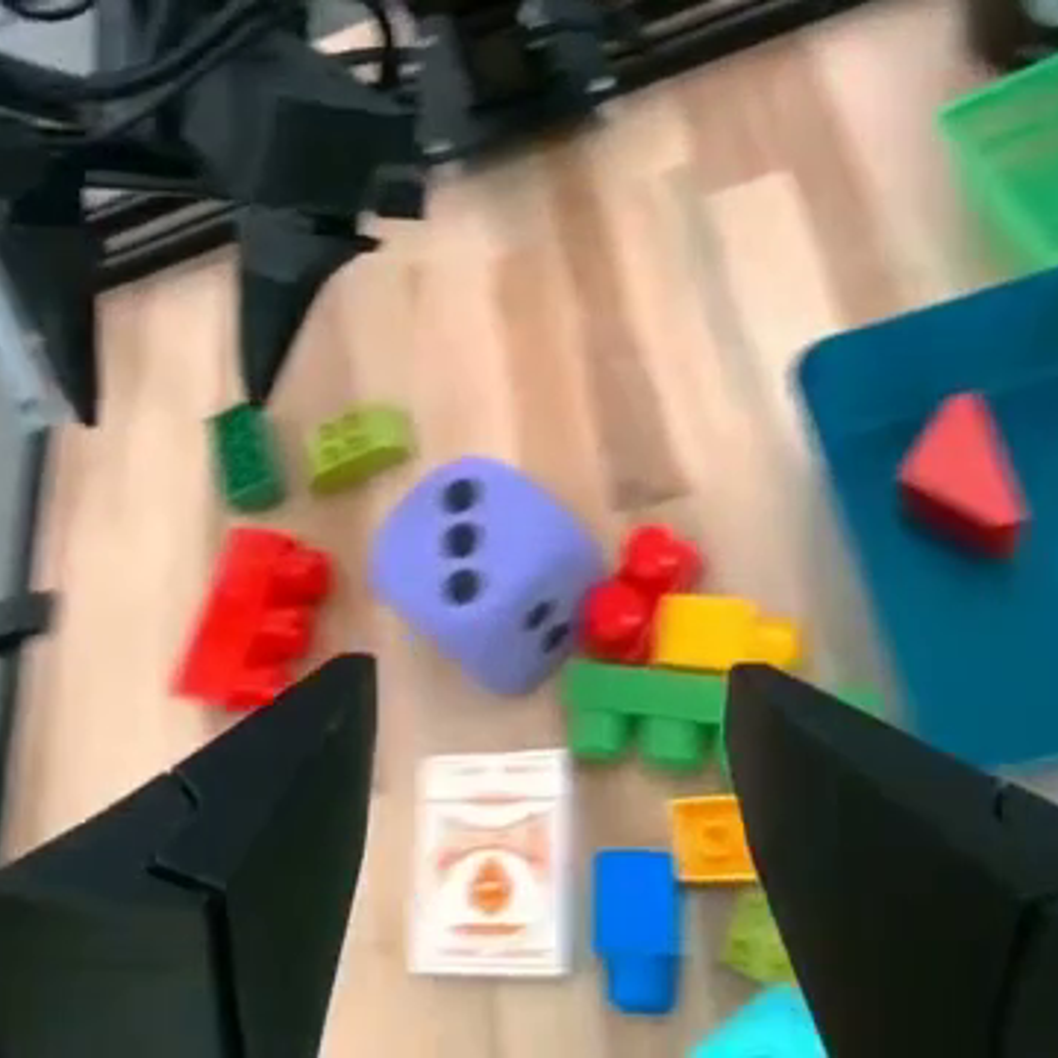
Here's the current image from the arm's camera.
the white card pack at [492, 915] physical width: 6.9 centimeters
